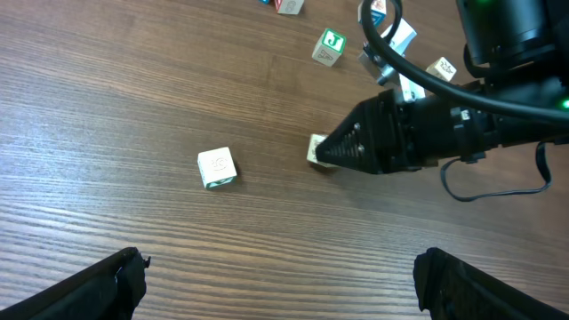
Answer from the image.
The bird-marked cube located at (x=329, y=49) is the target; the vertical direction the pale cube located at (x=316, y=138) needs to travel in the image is up.
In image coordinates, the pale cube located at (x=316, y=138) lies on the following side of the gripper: right.
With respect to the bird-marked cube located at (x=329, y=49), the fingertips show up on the left side of the frame.
